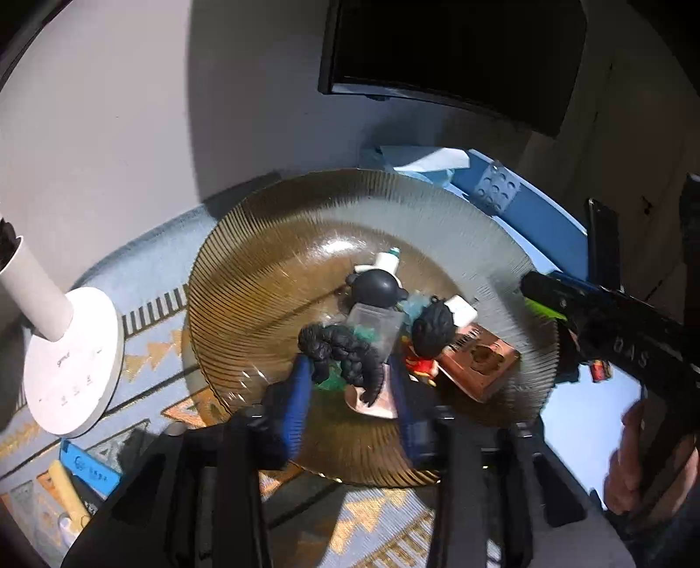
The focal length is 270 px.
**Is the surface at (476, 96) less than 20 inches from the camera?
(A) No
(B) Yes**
(B) Yes

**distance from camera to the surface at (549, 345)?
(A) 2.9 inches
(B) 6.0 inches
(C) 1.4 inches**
(B) 6.0 inches

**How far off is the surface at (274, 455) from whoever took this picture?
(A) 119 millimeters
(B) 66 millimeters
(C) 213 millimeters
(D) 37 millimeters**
(B) 66 millimeters

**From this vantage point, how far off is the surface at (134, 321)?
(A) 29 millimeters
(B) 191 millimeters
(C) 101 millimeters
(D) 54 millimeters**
(B) 191 millimeters

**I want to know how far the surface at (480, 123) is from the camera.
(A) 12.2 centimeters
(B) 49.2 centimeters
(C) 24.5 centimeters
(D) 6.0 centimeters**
(B) 49.2 centimeters

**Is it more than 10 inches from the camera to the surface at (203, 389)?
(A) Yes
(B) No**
(B) No

